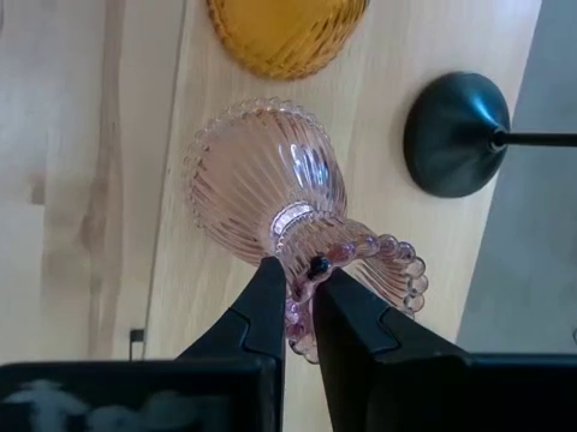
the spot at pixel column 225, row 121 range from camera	0.15 m
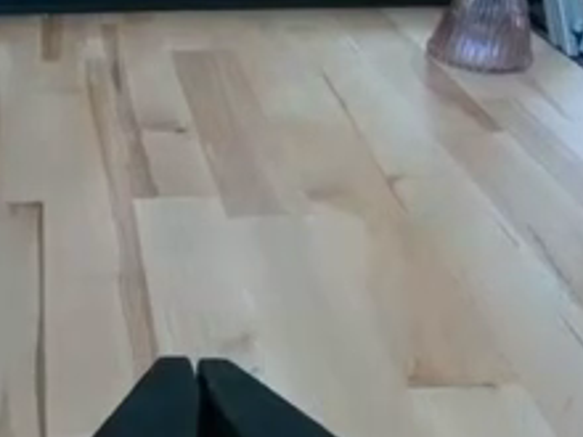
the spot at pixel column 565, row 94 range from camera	0.58 m
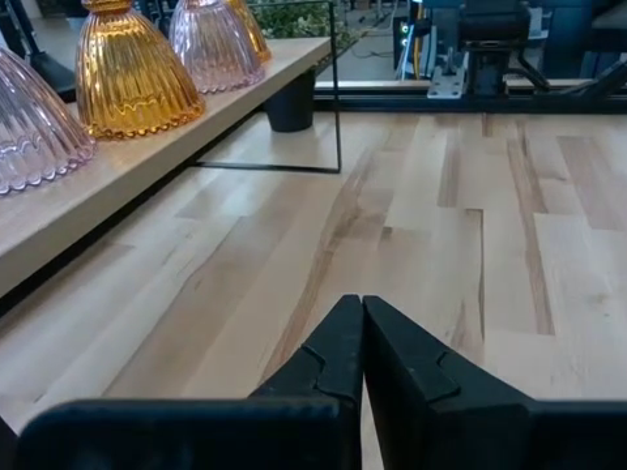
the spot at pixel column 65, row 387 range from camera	0.28 m
